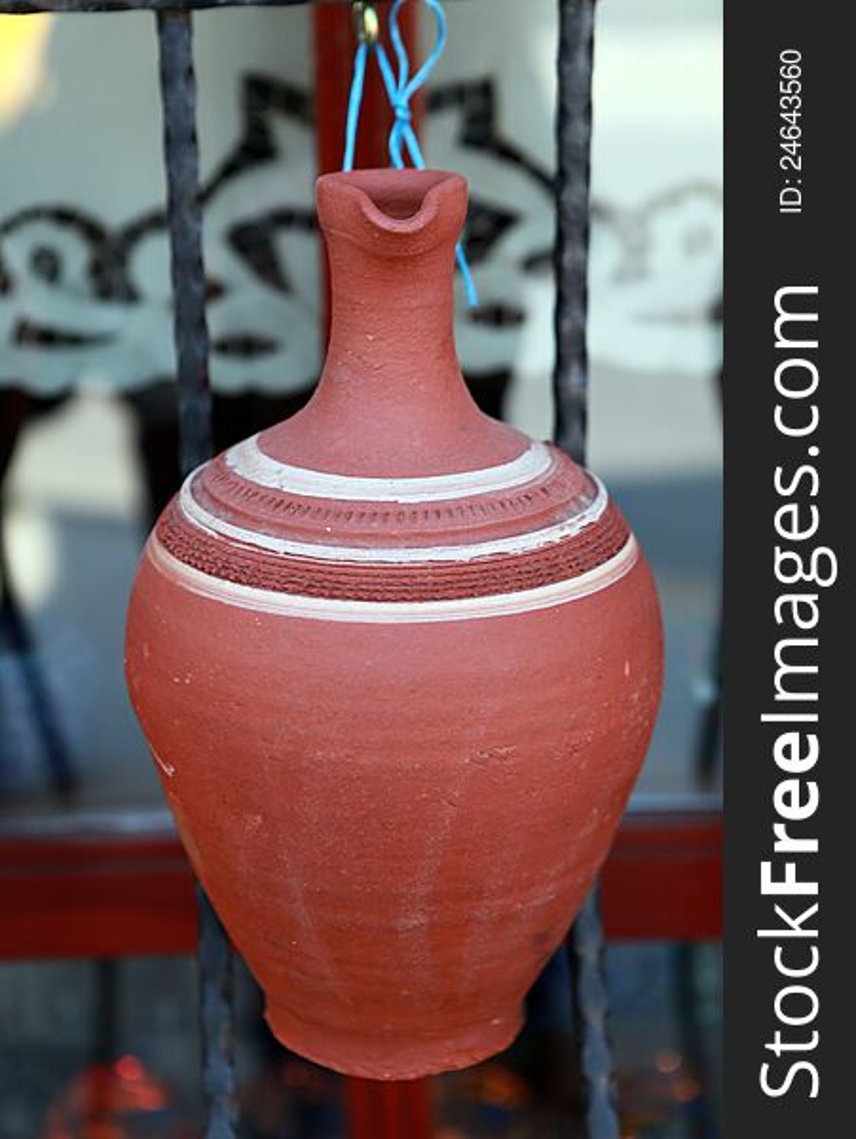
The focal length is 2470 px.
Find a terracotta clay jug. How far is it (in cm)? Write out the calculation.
Position in the image: (393, 672)
Opposite edges: (386, 171), (401, 1075)
Apparent span = sqrt((401 - 386)^2 + (1075 - 171)^2) = 904 px
Physical span: about 28.0 cm
Distance = focal length * physical span / apparent span = 2470 * 28.0 / 904 = 76.5 cm
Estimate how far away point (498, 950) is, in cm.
80.0
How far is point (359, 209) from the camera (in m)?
0.76
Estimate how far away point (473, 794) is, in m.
0.75
